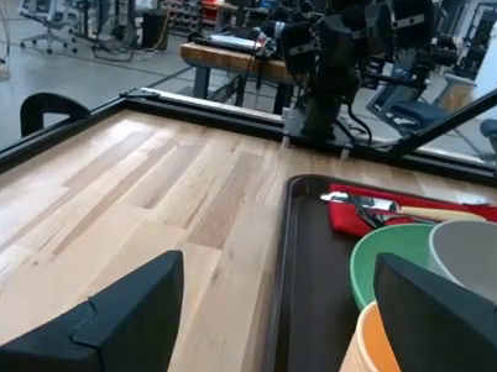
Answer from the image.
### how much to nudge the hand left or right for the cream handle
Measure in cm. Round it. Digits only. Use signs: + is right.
21

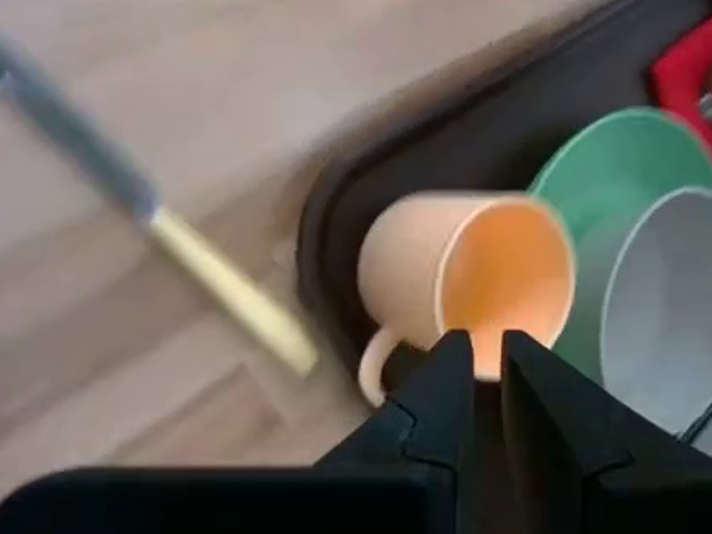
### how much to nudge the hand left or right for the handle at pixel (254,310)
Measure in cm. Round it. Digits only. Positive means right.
-10

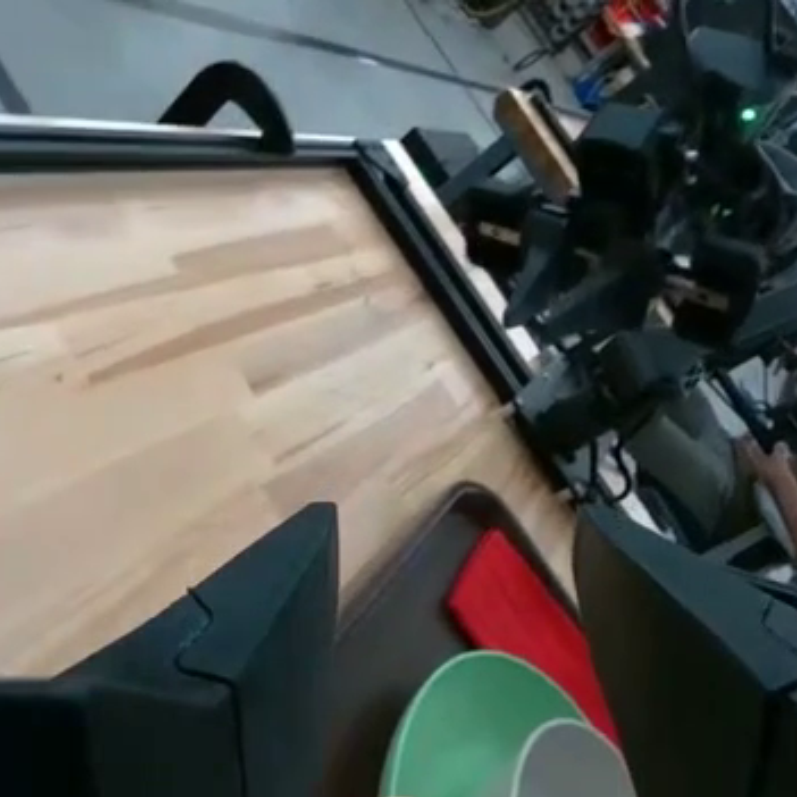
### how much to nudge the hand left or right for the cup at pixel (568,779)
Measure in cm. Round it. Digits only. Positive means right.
9

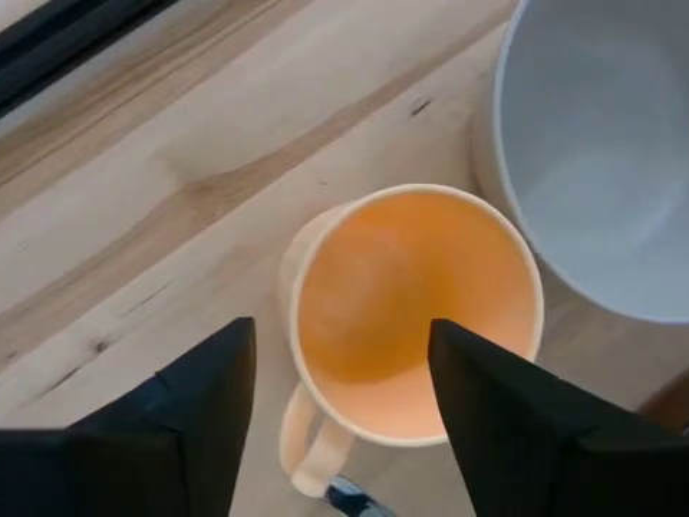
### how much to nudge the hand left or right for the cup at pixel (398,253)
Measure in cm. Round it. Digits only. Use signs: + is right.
3

